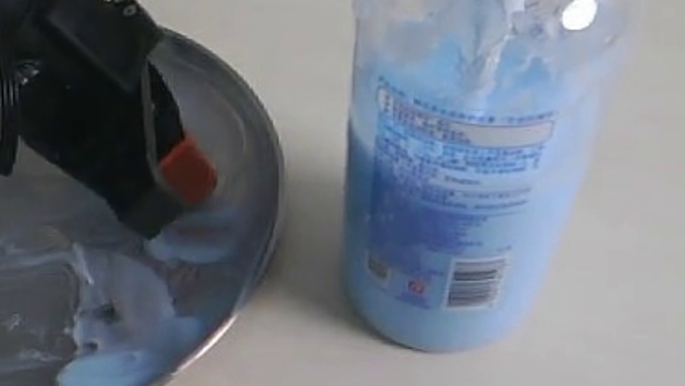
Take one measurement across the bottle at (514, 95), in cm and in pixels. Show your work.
True size ≈ 8.0 cm
Endpoints: (351, 88), (604, 100)
Apparent size = sqrt((604 - 351)^2 + (100 - 88)^2) = 253 px
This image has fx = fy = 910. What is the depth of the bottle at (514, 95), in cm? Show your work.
Depth = focal length * true size / apparent size = 910 * 8.0 / 253 = 28.8 cm
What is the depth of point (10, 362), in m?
0.413
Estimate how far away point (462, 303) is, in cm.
36.5
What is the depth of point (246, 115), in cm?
47.5
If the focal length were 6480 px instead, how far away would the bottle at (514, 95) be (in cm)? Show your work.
Depth = focal length * true size / apparent size = 6480 * 8.0 / 253 = 204.9 cm
